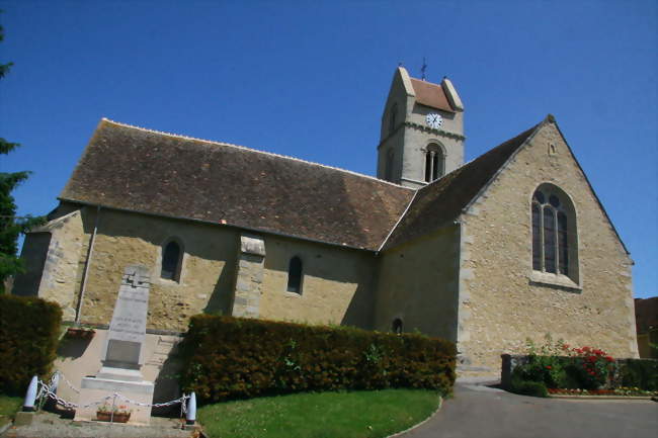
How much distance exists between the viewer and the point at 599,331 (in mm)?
18609

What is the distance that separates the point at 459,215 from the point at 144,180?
1160 cm

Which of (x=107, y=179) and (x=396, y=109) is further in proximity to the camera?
(x=396, y=109)

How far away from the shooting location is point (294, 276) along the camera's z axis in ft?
66.9

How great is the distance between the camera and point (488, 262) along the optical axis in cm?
1752

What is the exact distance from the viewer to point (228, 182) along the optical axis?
2180 centimetres

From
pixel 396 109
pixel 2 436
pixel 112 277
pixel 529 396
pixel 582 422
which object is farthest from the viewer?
pixel 396 109

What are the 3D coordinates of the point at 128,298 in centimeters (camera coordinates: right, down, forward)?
(-447, 178, 1184)

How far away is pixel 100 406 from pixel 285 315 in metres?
9.22

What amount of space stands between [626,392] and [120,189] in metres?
17.7

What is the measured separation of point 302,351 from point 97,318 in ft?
26.5

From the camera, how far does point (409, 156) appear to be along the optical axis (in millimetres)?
33031

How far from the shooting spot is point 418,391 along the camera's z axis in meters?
13.5

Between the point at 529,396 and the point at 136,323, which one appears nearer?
the point at 136,323

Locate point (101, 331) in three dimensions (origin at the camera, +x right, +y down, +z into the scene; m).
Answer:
(-5.66, 2.80, 13.26)

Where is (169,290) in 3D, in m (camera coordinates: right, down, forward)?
(-5.48, 2.47, 18.30)

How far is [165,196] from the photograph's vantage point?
19625 mm

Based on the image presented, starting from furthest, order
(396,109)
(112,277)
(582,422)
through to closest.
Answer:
1. (396,109)
2. (112,277)
3. (582,422)

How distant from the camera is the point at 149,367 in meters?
12.9

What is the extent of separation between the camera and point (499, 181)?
60.8 ft

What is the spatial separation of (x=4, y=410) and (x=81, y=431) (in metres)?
2.09

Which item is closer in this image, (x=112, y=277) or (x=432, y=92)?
(x=112, y=277)

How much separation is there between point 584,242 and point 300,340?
12065 millimetres
